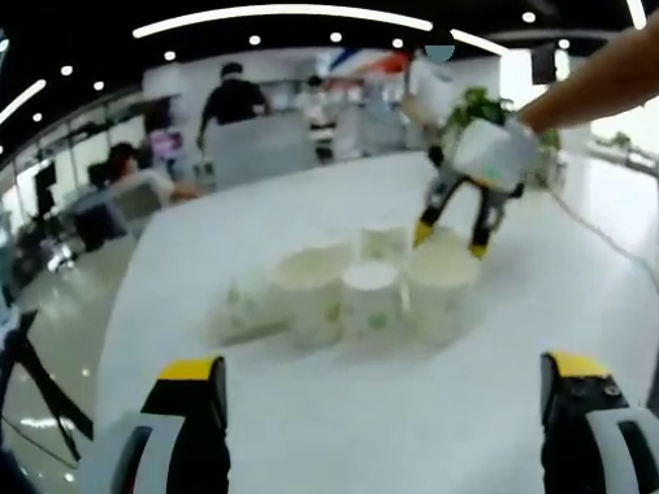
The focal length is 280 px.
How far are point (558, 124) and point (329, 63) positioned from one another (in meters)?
5.366

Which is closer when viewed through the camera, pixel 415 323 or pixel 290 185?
pixel 415 323

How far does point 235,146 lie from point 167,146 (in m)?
2.013

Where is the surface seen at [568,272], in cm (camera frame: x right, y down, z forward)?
(35.7, 4.2, 30.1)

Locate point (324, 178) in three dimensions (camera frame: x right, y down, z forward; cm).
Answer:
(-2.2, -24.1, 96.5)

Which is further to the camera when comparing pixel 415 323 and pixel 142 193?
pixel 142 193

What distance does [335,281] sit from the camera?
0.255 meters

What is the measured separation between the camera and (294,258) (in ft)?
0.980

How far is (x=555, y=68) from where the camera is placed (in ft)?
3.649

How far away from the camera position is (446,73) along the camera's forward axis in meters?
1.337

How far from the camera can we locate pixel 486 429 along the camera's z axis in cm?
15.9

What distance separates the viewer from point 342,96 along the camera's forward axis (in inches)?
186.11

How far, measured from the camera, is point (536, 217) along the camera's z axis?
48.1cm

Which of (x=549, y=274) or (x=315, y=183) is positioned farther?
(x=315, y=183)

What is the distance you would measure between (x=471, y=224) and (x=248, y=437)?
513mm

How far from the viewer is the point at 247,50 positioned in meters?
3.797

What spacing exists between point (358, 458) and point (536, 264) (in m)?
0.371

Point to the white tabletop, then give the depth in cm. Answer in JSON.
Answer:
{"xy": [363, 441], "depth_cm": 18.0}

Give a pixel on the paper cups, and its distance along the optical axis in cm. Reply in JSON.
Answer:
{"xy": [368, 285], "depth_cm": 23.6}
